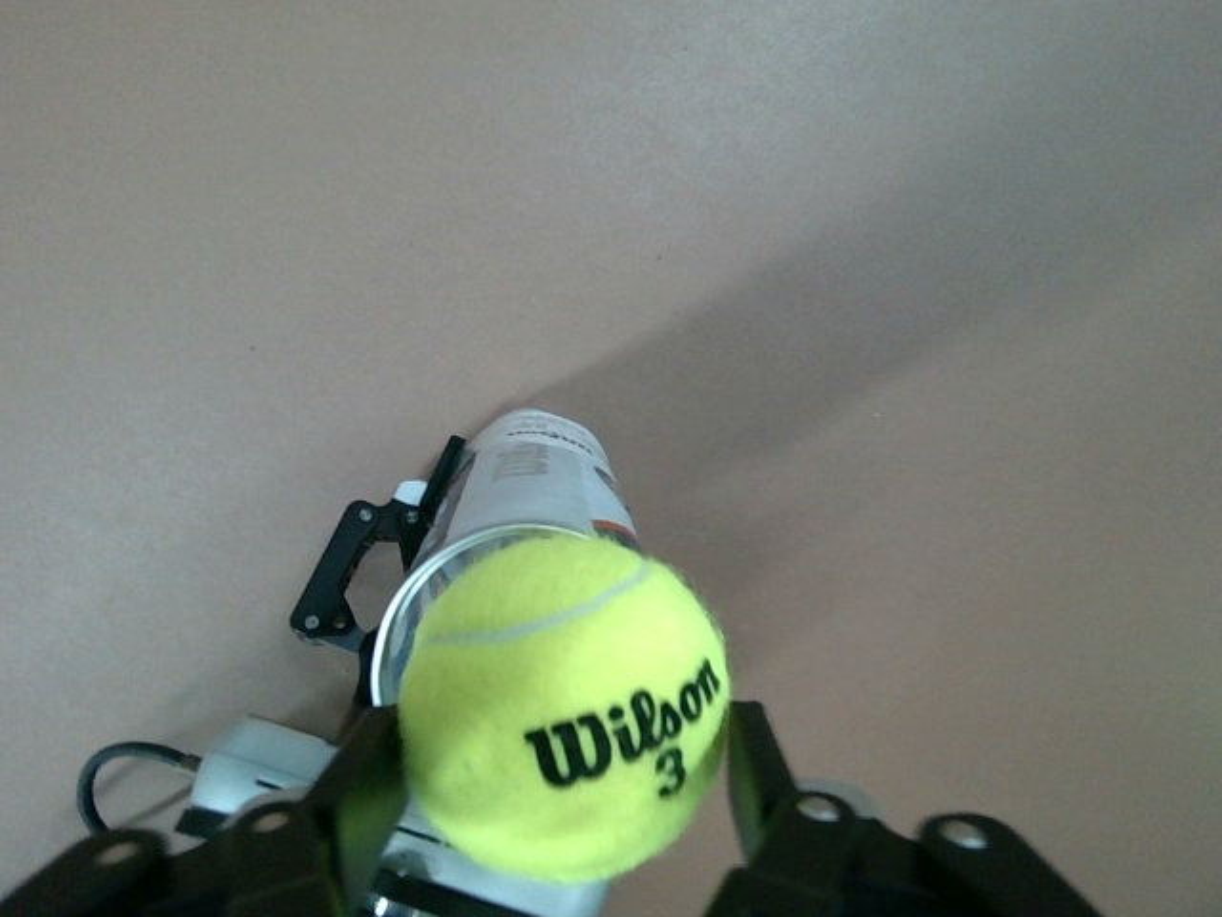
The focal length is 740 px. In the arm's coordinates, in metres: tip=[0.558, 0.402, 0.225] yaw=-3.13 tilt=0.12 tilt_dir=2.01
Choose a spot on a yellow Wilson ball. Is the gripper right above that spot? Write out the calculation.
Yellow Wilson ball: pixel (560, 703)
Spot straight below the gripper: (566, 730)
Offset right in the picture: about 0.000 m
Offset up in the picture: about 0.027 m
Picture right, in the arm's axes = (cos(yaw), sin(yaw)) = (cos(-3.13), sin(-3.13)) = (-1.000, -0.012)
Picture up, in the arm's axes = (-sin(yaw), cos(yaw)) = (0.012, -1.000)
Move = offset right * picture right + offset up * picture up = 0.000 * (-1.000, -0.012) + 0.027 * (0.012, -1.000) = (0.000, -0.027) m
Target = tip + move = (0.558, 0.402) + (0.000, -0.027) = (0.558, 0.375) m
Length of the move = sqrt(0.000^2 + (-0.027)^2) = 0.027 m
Lined up (within 0.02 m)? 0.027 >= 0.02, so no
